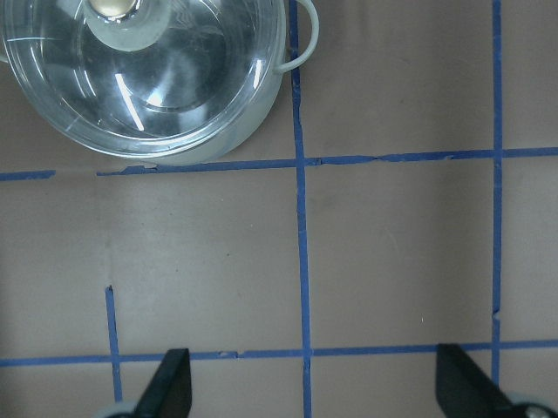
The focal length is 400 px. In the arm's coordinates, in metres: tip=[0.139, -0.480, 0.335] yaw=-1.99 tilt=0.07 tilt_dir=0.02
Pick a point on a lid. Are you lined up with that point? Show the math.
Lid: pixel (138, 78)
Spot straight below the gripper: (300, 247)
Offset right in the picture: about -0.174 m
Offset up in the picture: about 0.193 m
Picture right, in the arm's axes = (cos(yaw), sin(yaw)) = (cos(-1.99), sin(-1.99)) = (-0.407, -0.913)
Picture up, in the arm's axes = (-sin(yaw), cos(yaw)) = (0.913, -0.407)
Move = offset right * picture right + offset up * picture up = -0.174 * (-0.407, -0.913) + 0.193 * (0.913, -0.407) = (0.247, 0.080) m
Goal = tip + move = (0.139, -0.480) + (0.247, 0.080) = (0.386, -0.400) m
Length of the move = sqrt(0.247^2 + 0.080^2) = 0.260 m
Lined up (within 0.02 m)? 0.260 >= 0.02, so no
